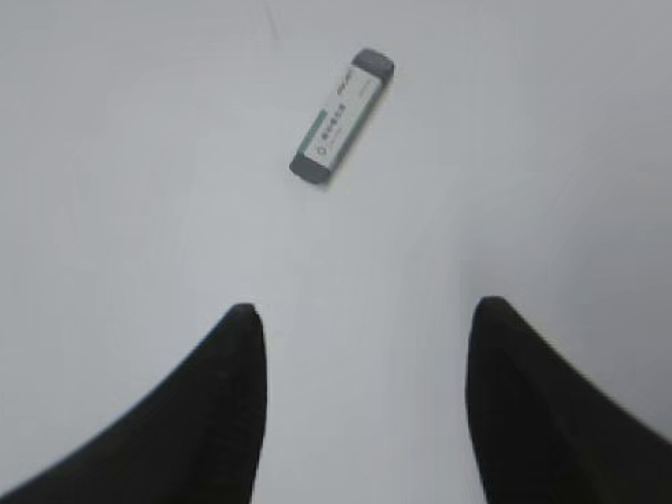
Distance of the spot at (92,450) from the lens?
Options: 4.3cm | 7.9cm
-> 7.9cm
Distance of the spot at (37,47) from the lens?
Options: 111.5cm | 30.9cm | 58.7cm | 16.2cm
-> 30.9cm
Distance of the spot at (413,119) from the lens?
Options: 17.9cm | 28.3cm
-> 28.3cm
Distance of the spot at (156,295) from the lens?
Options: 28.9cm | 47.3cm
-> 28.9cm
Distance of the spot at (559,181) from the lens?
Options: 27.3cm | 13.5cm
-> 27.3cm
